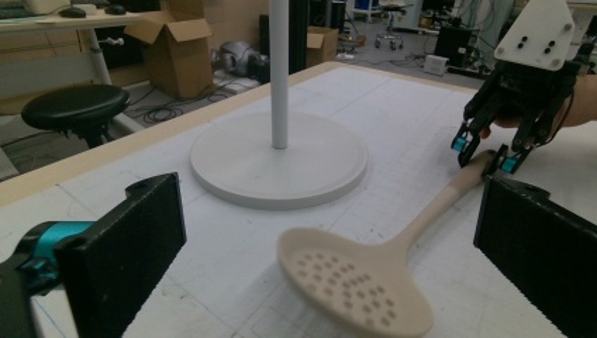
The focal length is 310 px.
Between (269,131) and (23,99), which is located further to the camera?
(23,99)

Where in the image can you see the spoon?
[352, 280]

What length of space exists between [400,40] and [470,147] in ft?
13.17

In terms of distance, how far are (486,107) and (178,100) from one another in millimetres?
2162

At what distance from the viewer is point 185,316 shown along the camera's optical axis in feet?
0.63

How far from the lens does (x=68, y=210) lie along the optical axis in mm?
274

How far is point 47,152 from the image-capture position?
62.82 inches

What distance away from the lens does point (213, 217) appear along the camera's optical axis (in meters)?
0.27

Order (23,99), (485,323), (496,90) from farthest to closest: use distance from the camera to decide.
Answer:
(23,99) > (496,90) > (485,323)

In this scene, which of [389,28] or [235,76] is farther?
[389,28]

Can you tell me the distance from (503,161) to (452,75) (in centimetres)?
344.1

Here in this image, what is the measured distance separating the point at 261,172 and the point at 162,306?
0.15 meters

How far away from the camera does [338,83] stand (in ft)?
2.04

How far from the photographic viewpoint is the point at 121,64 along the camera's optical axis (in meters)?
2.23

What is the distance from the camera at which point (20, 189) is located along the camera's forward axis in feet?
0.98

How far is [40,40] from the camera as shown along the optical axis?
1585mm

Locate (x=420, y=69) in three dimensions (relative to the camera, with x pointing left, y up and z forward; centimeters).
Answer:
(-130.9, 104.6, 322.6)

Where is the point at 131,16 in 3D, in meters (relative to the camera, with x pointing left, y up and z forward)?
(0.739, 0.679, 1.350)
